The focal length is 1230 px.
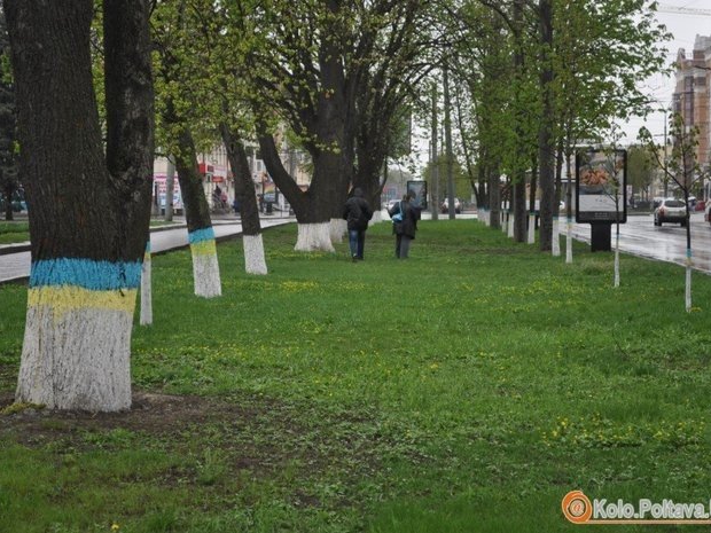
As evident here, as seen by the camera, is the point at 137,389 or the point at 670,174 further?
the point at 670,174

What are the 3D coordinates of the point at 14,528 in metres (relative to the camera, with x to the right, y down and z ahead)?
(-1.55, 1.20, 5.60)

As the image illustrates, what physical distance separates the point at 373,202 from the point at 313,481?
5133 centimetres

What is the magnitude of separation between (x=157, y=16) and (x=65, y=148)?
25.4 feet

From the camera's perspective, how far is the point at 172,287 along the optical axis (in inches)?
804

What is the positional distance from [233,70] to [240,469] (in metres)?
11.2

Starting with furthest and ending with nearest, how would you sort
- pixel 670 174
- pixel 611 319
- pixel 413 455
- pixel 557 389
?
1. pixel 670 174
2. pixel 611 319
3. pixel 557 389
4. pixel 413 455

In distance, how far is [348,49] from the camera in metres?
35.2

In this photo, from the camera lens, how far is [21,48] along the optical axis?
8.43 meters

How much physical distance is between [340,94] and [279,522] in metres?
28.9

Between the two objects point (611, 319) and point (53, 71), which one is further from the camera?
point (611, 319)

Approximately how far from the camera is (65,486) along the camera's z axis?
6.40 meters

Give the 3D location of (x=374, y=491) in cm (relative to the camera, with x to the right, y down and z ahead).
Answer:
(10, 117, 643)

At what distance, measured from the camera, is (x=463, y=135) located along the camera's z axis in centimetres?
6180

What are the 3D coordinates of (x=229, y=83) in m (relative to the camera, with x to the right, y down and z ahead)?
(-1.72, -2.52, 16.89)

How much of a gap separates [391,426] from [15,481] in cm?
269

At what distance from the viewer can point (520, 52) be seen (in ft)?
114

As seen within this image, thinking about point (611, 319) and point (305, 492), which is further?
point (611, 319)

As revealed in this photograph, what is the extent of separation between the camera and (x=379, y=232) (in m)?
57.3

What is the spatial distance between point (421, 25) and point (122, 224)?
30897 mm

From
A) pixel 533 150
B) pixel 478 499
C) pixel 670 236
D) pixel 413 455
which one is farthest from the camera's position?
pixel 670 236

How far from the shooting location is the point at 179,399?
30.6ft

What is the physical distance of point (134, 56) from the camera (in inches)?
356
